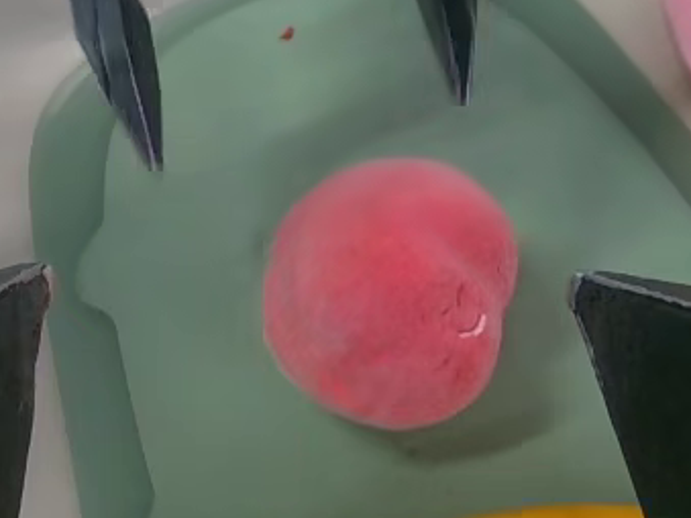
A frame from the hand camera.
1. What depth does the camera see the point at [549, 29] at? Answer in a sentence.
Along the camera's viewing axis, the point at [549, 29] is 29.2 centimetres out.
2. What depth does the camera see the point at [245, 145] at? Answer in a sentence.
Along the camera's viewing axis, the point at [245, 145] is 28.0 centimetres out.
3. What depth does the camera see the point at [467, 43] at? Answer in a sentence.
Along the camera's viewing axis, the point at [467, 43] is 22.0 centimetres out.
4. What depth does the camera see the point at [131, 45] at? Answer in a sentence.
Along the camera's viewing axis, the point at [131, 45] is 20.0 centimetres out.
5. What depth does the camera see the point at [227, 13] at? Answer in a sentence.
Along the camera's viewing axis, the point at [227, 13] is 31.6 centimetres out.
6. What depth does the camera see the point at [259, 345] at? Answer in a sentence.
Along the camera's viewing axis, the point at [259, 345] is 24.3 centimetres out.
